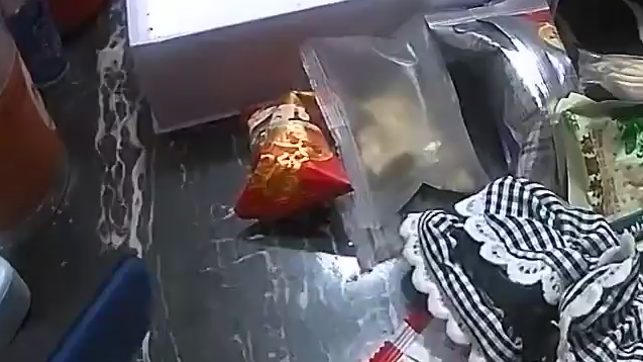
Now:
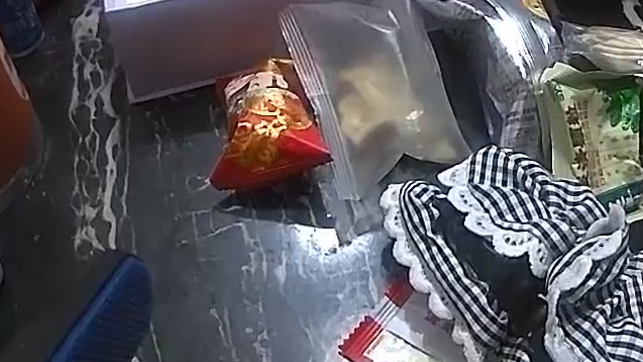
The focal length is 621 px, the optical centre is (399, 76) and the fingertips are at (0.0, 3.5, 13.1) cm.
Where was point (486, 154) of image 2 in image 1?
[501, 184]
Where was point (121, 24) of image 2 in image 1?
[146, 57]
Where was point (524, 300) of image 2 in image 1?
[537, 326]
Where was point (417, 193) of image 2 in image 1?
[435, 223]
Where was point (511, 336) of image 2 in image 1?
[525, 361]
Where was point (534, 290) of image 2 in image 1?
[547, 317]
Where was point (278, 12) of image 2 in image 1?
[298, 45]
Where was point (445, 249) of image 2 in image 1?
[462, 277]
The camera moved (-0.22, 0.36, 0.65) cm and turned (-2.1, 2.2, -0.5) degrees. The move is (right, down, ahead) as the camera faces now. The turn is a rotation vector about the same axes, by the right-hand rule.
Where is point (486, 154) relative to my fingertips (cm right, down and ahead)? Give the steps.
In image 1: (501, 184)
Lens distortion: too large to triangulate
Estimated depth: about 21.2 cm
Right of the camera = (x - centre x) * depth / focal length = (486 - 399) * 21.2 / 621 = 3.0 cm
Down from the camera = (y - centre y) * depth / focal length = (154 - 76) * 21.2 / 621 = 2.7 cm
From the fingertips = (right, down, depth) - fingertips = (3.0, 2.7, 21.2) - (0.0, 3.5, 13.1) = (3.0, -0.8, 8.1) cm
Would closing now pinch that exact spot? no
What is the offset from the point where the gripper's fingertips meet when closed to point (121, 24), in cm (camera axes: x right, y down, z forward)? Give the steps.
In image 1: (146, 57)
Lens distortion: too large to triangulate
Estimated depth: about 24.9 cm
Right of the camera: about -12.0 cm
Down from the camera: about -2.2 cm
From the fingertips = (right, down, depth) - fingertips = (-12.0, -2.2, 24.9) - (0.0, 3.5, 13.1) = (-12.0, -5.7, 11.8) cm
Would closing now pinch that exact spot? no
